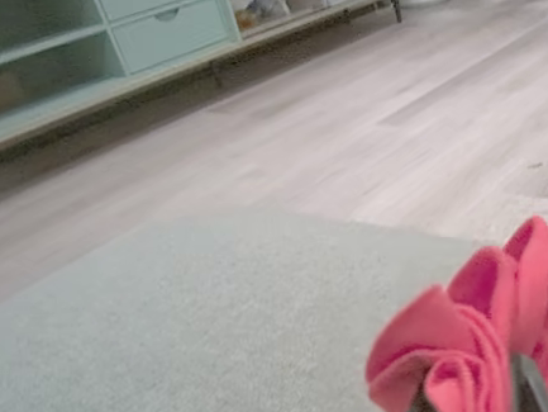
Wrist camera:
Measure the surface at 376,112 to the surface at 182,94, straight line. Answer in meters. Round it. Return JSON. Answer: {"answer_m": 1.0}
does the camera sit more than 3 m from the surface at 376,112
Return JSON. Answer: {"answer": false}
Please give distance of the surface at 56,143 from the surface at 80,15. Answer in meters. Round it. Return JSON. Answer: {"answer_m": 0.5}
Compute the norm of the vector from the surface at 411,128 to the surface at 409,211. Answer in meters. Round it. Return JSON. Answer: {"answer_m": 0.5}
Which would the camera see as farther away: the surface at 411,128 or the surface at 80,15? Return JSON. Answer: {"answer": "surface at 80,15"}
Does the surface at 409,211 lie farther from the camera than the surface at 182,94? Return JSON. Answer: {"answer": false}
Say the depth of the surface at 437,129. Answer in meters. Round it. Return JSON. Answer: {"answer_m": 1.7}
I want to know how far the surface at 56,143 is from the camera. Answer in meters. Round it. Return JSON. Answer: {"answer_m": 2.4}
